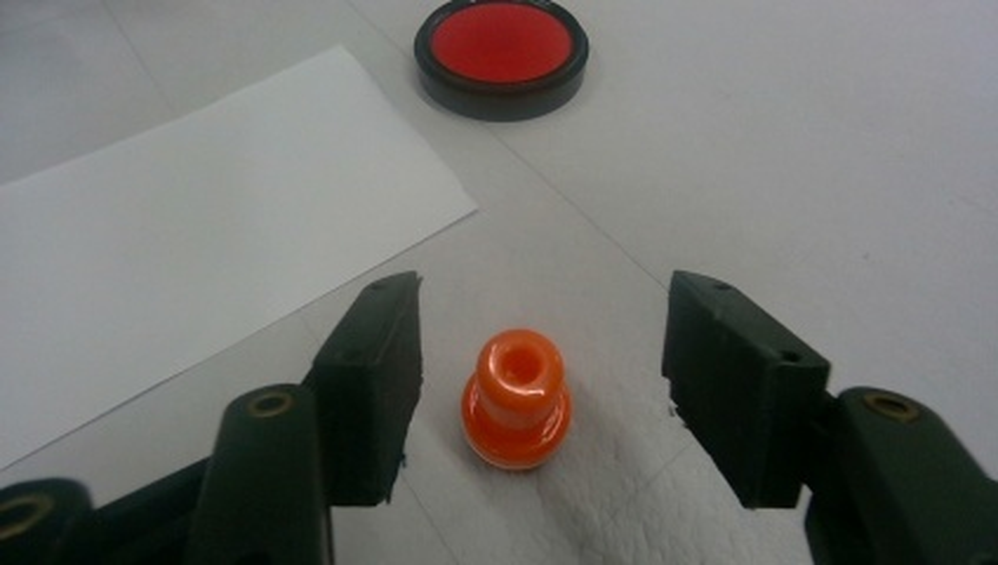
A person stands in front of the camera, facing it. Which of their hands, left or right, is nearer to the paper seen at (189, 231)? Right.
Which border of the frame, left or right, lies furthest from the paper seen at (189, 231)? Right.
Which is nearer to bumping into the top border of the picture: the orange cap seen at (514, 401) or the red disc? The red disc.
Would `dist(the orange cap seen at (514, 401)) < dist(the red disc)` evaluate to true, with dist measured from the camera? Yes.
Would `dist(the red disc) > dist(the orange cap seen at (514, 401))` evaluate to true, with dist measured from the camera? Yes.
